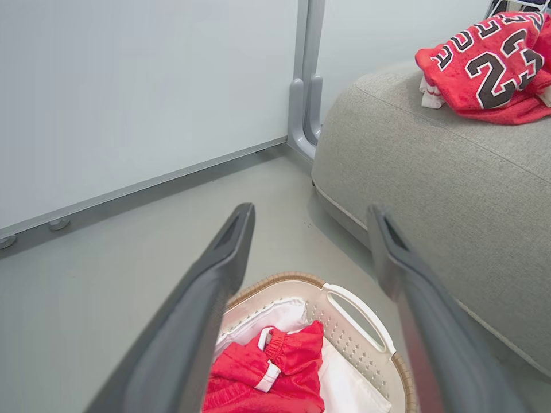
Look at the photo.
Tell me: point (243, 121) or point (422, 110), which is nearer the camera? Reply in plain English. Weighing point (243, 121) against point (422, 110) for camera distance, the nearer is point (422, 110).
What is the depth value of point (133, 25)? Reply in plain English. In this image, the depth of point (133, 25) is roughly 17.4 in.
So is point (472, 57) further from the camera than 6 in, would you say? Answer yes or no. Yes
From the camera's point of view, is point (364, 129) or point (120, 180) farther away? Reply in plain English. Of point (120, 180) and point (364, 129), the camera is farther from point (120, 180).
